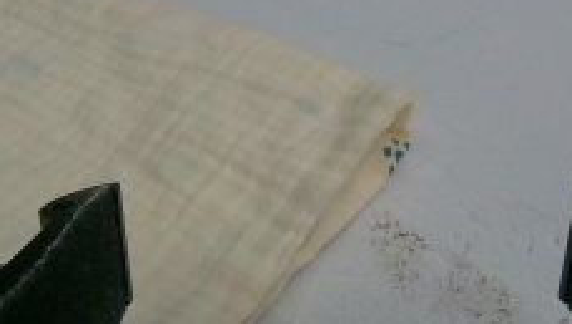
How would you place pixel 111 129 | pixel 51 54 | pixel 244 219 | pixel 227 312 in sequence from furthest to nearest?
pixel 51 54 > pixel 111 129 > pixel 244 219 > pixel 227 312

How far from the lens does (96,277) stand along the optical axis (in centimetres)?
8.8

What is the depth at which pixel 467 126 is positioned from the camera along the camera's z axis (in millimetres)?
205

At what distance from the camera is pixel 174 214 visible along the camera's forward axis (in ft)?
0.580

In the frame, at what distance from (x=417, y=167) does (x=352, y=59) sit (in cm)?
6.4

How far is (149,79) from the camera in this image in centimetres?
21.2

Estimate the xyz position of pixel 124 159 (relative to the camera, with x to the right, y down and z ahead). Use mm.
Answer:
(-57, -1, 193)

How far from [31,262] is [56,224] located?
1.1 cm

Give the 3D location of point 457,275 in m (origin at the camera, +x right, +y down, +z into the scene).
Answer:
(0.051, 0.034, 0.162)

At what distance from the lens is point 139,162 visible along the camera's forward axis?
0.631 feet

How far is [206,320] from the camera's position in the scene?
0.496 ft

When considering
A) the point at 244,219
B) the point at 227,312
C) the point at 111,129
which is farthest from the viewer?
the point at 111,129

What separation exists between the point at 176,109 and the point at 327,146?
6.2 centimetres

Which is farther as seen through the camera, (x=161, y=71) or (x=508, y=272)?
(x=161, y=71)

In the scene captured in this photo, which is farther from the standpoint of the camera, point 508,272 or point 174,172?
point 174,172

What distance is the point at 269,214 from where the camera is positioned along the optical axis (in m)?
0.170

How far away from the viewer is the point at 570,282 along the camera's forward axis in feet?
0.310

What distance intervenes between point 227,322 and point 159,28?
126 mm

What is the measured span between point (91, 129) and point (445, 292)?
0.137 m

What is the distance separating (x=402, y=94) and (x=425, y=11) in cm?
9.4

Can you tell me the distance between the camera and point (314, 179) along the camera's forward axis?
167 millimetres

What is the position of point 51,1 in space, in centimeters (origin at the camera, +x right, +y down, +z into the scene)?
(-10.5, -7.2, 24.7)

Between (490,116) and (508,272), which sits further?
(490,116)
